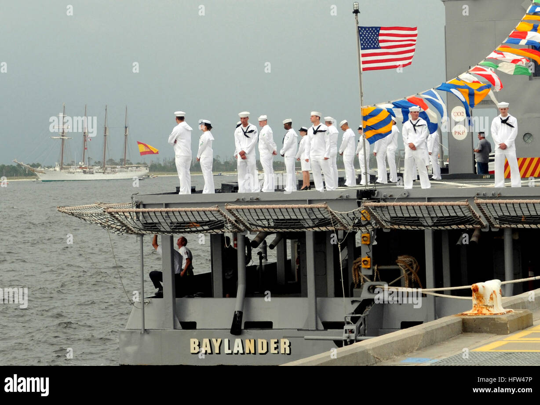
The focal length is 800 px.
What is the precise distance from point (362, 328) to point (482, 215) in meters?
3.15

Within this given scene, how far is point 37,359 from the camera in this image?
75.7 ft

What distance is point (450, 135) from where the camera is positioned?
2339 cm

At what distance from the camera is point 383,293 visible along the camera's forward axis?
16099 mm

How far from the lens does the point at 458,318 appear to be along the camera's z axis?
979cm

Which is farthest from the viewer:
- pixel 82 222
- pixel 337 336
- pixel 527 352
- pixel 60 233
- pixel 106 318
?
pixel 82 222

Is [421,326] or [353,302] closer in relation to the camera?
[421,326]

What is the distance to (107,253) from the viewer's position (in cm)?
4960

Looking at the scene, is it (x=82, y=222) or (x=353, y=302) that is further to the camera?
(x=82, y=222)

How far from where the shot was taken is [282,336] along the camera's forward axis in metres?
16.5

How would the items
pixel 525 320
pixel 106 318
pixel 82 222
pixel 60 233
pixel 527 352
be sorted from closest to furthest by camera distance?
1. pixel 527 352
2. pixel 525 320
3. pixel 106 318
4. pixel 60 233
5. pixel 82 222

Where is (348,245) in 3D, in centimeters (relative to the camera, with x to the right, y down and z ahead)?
(180, 99, 1852)

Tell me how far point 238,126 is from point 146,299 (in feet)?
14.5

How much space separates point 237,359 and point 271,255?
101 feet

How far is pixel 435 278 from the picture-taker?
1702 centimetres

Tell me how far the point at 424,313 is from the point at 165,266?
5.68 m

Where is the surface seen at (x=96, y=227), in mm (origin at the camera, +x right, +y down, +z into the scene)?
(-15847, 2289, 73403)

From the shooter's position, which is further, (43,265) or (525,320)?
(43,265)

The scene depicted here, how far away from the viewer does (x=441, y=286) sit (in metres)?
18.3

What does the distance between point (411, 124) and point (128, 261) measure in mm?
30671

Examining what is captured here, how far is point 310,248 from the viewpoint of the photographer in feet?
54.9

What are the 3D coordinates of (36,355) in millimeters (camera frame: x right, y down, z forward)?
(-6892, 4508, 23735)

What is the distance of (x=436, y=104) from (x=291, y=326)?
555 centimetres
